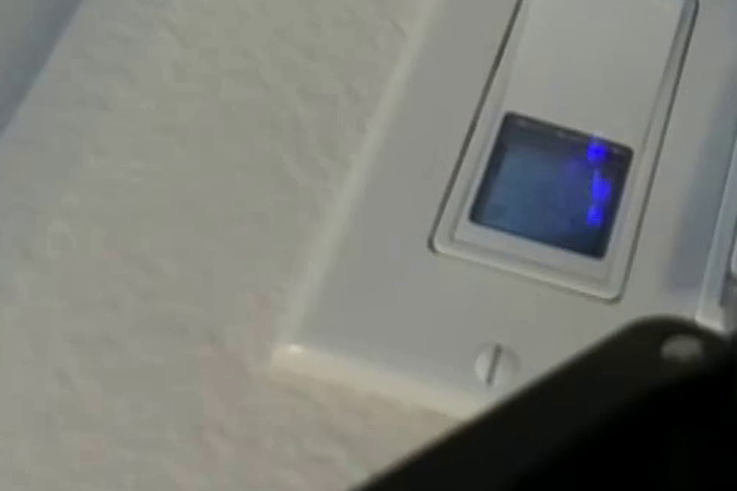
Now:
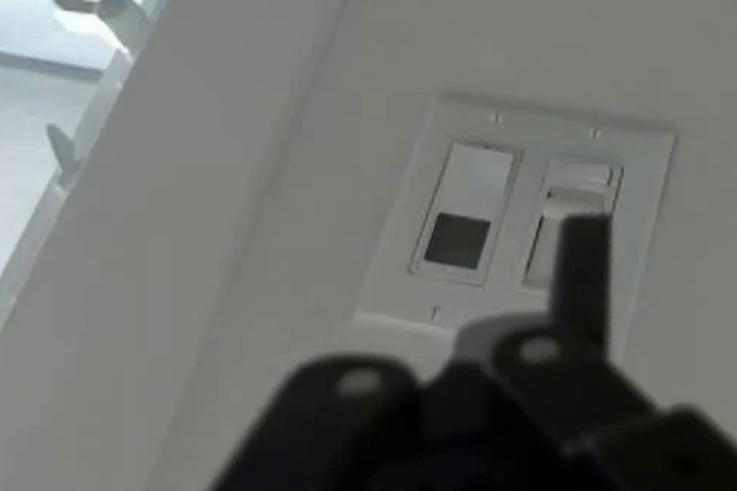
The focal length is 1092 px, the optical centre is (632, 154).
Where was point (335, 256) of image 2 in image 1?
[233, 190]
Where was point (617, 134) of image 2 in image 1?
out of view
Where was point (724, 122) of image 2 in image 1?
out of view
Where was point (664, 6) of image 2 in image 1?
out of view
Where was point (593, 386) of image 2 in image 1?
on the gripper
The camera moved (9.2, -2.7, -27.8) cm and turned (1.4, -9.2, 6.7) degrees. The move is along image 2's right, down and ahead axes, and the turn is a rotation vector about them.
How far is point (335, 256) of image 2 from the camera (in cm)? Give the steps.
Same point in image 1: (233, 190)
Lens distortion: small
Without the rotation = (233, 190) rotated by (-1.4, 9.2, -6.7) degrees = (429, 249)
Parallax in x = 429 - 335 = 94 px
Pixels from centre = 429 - 632 = -203 px
Depth = (focal length × move right - pixels from centre × move ahead) / parallax = (1092 × 9.2 - (-203) × (-27.8)) / 94 = (10046.4 - 5643.4) / 94 = 4403 / 94 = 46.8 cm
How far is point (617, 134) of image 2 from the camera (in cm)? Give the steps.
Same point in image 1: out of view, so can't triangulate
Estimated depth ≈ 49.0 cm
